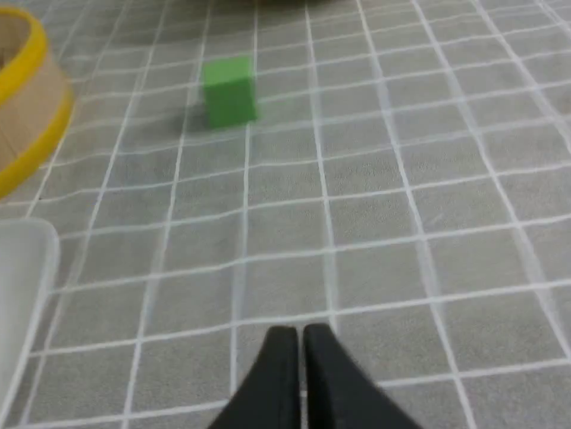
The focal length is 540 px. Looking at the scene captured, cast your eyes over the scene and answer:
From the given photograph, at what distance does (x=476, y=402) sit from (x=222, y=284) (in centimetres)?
13.3

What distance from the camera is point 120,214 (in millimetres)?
336

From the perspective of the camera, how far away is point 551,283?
9.98 inches

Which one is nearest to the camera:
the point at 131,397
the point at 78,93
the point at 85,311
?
the point at 131,397

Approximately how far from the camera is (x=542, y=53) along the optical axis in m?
0.405

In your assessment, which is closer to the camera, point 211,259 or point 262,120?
point 211,259

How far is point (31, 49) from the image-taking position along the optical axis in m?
0.385

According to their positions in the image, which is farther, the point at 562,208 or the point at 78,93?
the point at 78,93

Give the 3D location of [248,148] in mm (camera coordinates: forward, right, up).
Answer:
(369, -25, 45)

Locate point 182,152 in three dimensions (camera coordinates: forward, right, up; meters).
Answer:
(0.377, -0.072, 0.043)

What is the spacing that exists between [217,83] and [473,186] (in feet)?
0.592

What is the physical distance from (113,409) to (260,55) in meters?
0.327

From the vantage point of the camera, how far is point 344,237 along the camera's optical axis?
0.964 feet

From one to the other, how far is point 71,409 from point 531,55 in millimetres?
382

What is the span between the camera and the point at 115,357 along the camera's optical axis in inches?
10.06

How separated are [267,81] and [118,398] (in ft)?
0.907

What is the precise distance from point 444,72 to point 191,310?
263 millimetres

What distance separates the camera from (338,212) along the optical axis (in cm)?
30.9

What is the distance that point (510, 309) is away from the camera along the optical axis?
0.808ft

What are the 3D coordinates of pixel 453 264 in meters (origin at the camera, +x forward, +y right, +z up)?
(0.270, 0.084, -0.025)

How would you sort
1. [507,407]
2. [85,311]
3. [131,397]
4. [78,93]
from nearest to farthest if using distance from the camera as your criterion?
[507,407], [131,397], [85,311], [78,93]

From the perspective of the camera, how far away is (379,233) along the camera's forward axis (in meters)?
0.293

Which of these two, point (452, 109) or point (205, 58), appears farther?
point (205, 58)
